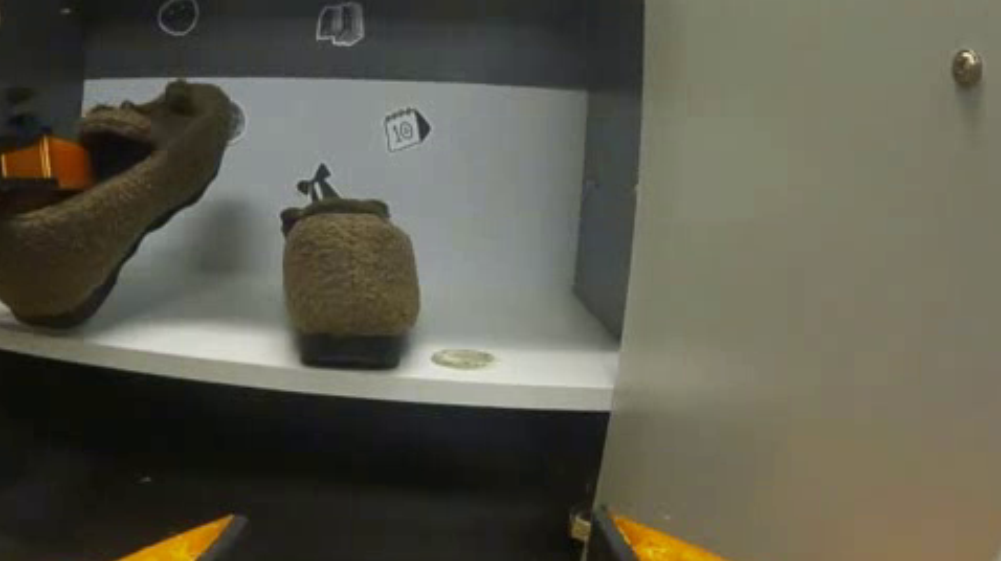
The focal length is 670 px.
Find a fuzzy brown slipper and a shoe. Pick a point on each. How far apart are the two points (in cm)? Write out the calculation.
Fuzzy brown slipper: at (70, 237), depth ≈ 34.0 cm
Shoe: at (348, 268), depth ≈ 34.3 cm
Offset in the image plane ≈ 16.0 cm
Depth offset = 34.3 − 34.0 = 0.3 cm
Total distance = √(offset in the image plane² + depth offset²) = √(16.0² + 0.3²) = 16.0 cm
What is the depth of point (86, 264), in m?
0.355
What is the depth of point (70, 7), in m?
0.554
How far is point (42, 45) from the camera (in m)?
0.524
